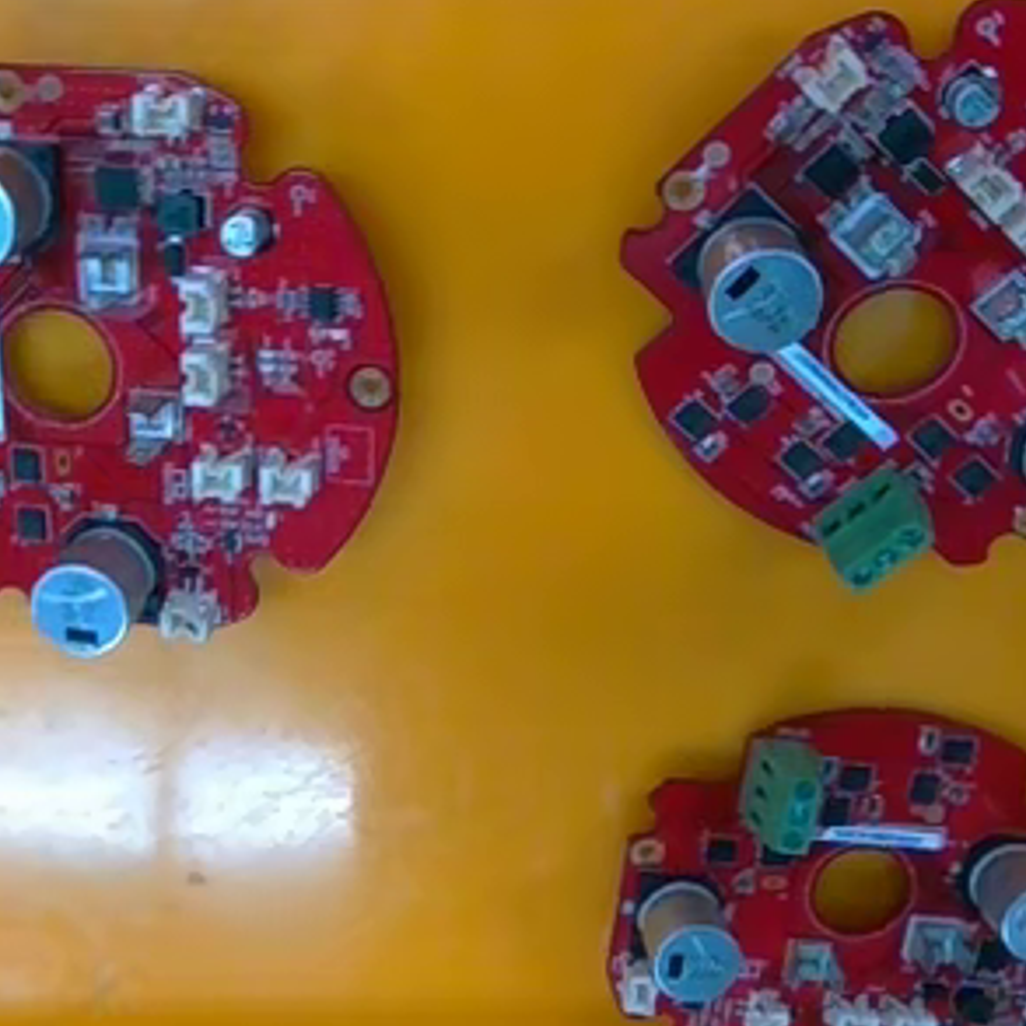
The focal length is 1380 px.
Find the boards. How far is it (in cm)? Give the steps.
Location: (120, 355)
Opposite edges: (119, 71), (119, 639)
Apparent size = 639 − 71 = 568 px
Real size ≈ 8.6 cm
Depth = focal length × real size ÷ apparent size = 1380 × 8.6 ÷ 568 = 20.9 cm
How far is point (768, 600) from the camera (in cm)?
24.3
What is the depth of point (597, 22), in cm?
20.2
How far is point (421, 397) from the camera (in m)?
0.23
